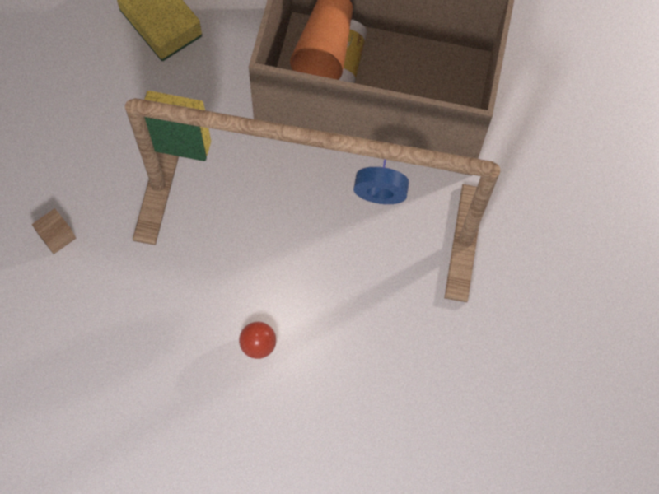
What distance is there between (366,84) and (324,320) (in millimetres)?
345

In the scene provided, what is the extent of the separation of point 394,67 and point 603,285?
0.412 metres

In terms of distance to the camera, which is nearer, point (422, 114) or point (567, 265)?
point (422, 114)

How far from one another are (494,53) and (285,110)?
28.4 cm

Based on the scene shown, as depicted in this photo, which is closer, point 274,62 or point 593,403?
point 593,403

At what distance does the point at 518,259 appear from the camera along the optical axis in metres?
1.401

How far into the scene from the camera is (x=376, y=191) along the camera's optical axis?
1.279 m

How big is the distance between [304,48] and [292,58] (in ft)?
0.091

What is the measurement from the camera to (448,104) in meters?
1.288

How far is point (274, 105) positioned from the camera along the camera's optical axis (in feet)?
4.529

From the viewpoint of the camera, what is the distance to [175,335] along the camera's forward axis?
53.39 inches

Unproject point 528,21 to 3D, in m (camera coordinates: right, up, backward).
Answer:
(0.283, 0.320, -1.530)

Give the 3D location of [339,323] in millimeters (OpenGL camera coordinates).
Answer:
(13, -98, -1365)

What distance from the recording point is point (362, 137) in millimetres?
1407

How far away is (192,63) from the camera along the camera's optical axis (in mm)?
1496

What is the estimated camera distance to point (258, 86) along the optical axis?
52.88 inches

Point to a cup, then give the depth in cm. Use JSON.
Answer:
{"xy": [324, 37], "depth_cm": 137.4}

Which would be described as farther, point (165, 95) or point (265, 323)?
point (265, 323)
